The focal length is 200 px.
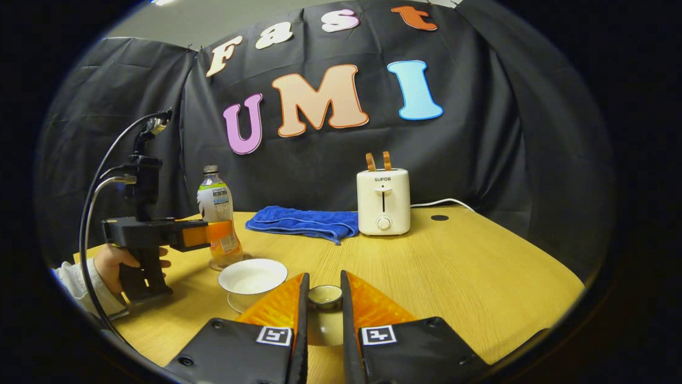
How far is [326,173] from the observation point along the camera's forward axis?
77.9 centimetres

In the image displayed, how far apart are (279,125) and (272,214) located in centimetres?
45.7

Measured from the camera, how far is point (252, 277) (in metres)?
0.194

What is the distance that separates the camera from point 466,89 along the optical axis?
1.652 ft

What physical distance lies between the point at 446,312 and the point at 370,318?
0.161 metres

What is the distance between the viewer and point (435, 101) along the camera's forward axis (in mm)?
585

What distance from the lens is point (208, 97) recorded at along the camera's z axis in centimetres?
87.1

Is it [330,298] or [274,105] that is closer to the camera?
[330,298]

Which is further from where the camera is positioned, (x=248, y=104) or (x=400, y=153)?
(x=248, y=104)

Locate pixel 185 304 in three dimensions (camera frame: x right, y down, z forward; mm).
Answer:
(-218, 186, 165)

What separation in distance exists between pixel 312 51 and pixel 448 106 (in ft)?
2.271

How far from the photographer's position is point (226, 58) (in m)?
0.845

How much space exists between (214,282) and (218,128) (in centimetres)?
96.9

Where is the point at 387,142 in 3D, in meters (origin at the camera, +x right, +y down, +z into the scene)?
(0.175, -0.209, 0.694)

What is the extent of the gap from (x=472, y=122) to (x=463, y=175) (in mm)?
214

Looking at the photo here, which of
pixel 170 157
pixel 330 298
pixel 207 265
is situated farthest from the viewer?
pixel 170 157

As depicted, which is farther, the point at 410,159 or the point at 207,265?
the point at 410,159

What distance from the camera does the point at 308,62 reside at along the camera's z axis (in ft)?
2.371

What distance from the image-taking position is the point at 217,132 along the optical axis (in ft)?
2.856

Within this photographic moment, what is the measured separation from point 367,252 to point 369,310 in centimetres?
29.2

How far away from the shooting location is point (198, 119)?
877 millimetres

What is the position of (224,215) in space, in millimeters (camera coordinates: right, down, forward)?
(-197, 46, 289)

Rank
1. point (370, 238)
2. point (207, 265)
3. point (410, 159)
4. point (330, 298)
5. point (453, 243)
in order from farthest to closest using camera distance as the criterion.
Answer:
point (410, 159), point (370, 238), point (453, 243), point (207, 265), point (330, 298)
